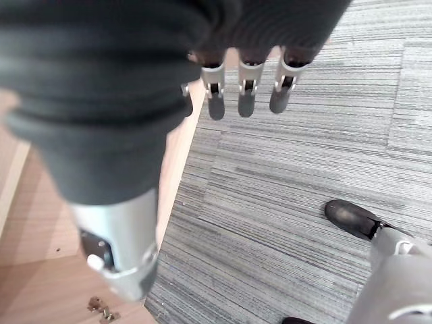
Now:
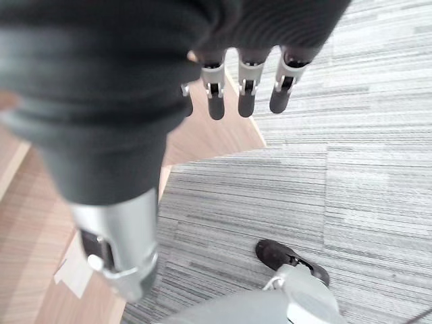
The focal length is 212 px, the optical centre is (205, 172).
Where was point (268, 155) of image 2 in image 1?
[329, 56]
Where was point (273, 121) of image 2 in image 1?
hidden
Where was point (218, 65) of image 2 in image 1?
on the gripper
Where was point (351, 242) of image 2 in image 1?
[419, 143]
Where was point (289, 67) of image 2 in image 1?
on the gripper
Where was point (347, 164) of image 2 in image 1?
[425, 61]
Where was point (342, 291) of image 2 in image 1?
[402, 188]
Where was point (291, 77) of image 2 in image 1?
on the gripper
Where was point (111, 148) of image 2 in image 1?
on the gripper
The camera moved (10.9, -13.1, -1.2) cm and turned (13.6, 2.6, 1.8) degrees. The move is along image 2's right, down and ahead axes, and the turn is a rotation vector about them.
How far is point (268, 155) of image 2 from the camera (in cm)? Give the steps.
In image 1: (329, 56)
Lens distortion: small
With the camera's turn undone = (329, 56) rotated by (-13.6, -2.6, -1.8) degrees = (303, 114)
Parallax in y = 114 - 155 = -41 px
Pixels from centre = 114 - 172 = -58 px
Depth = (focal length × move down - pixels from centre × move ahead) / parallax = (212 × (-13.1) - (-58) × (-1.2)) / (-41) = (-2777.2 - 69.6) / (-41) = -2846.8 / (-41) = 69.4 cm
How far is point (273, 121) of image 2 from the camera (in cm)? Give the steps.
In image 1: hidden, so can't triangulate
Depth by eye ≈ 74.7 cm
